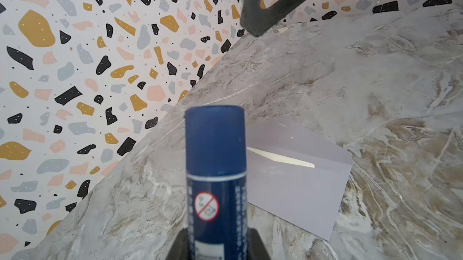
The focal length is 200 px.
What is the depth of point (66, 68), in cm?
47.6
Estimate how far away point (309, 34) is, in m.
0.58
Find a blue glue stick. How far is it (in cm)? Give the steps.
Position in the image: (223, 194)
Edge pixels: (187, 202), (246, 201)
Span in pixels = sqrt((246 - 187)**2 + (202 - 201)**2) = 59 px
True span ~ 2.0 cm
Distance = focal length * true span / span in pixels = 200 * 2.0 / 59 = 6.8 cm
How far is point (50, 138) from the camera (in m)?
0.48
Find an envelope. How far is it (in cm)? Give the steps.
Position in the image: (299, 167)
Edge pixels: (272, 214), (313, 131)
Span in pixels = sqrt((313 - 272)**2 + (214 - 131)**2) = 93 px
True span ~ 15.6 cm
Distance = focal length * true span / span in pixels = 200 * 15.6 / 93 = 33.5 cm
